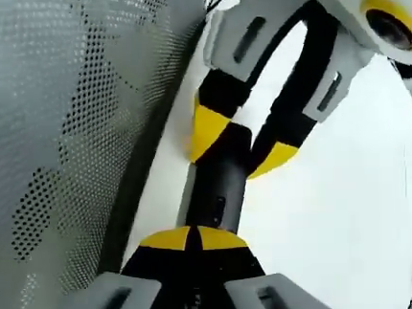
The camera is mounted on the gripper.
the remote at [215, 198] depth from viewpoint:
13.9 cm
farther one between the spot at pixel [223, 34] and the spot at pixel [205, 206]:
the spot at pixel [205, 206]
the spot at pixel [181, 177]-the spot at pixel [216, 250] closer to camera:
the spot at pixel [216, 250]
the spot at pixel [197, 93]/the spot at pixel [269, 193] farther from lens:
the spot at pixel [269, 193]
viewer distance to the spot at pixel [172, 139]:
15.1 cm
direct distance the spot at pixel [172, 139]–the remote at [215, 198]:
5.4 cm
